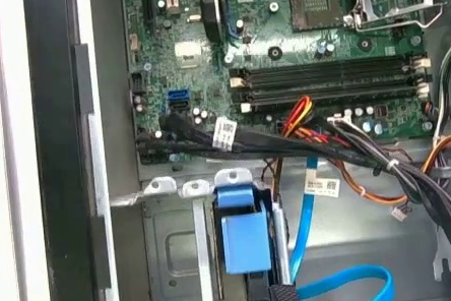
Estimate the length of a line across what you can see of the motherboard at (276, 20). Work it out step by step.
Actual size ≈ 23.2 cm
Edges: (126, 20), (411, 20)
Apparent size = 411 − 126 = 285 px
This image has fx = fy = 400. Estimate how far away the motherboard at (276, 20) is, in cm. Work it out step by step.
Depth = focal length × actual size ÷ apparent size = 400 × 23.2 ÷ 285 = 32.6 cm
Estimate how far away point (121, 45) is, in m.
0.317
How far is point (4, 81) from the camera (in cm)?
34.6
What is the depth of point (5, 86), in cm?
34.6
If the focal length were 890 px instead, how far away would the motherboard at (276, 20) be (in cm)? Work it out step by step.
Depth = focal length × actual size ÷ apparent size = 890 × 23.2 ÷ 285 = 72.4 cm
